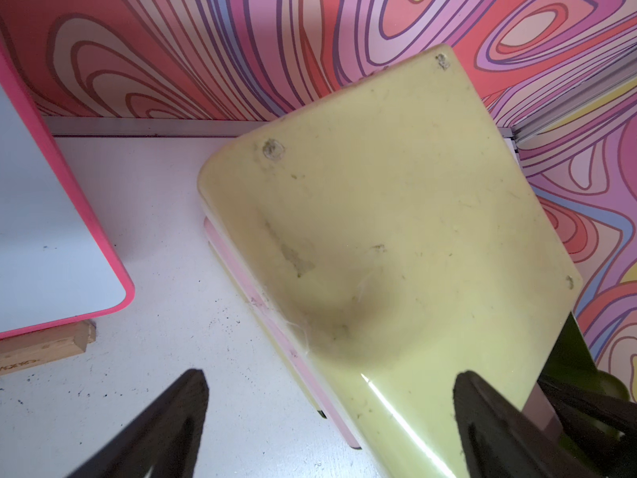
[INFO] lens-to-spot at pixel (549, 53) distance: 38.4 centimeters
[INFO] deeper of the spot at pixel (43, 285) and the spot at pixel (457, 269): the spot at pixel (43, 285)
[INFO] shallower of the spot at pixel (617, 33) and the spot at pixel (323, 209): the spot at pixel (323, 209)
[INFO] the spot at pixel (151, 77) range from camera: 29.8 centimeters
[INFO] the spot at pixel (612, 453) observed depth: 15.8 centimeters
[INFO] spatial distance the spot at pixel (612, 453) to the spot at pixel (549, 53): 48.6 centimeters
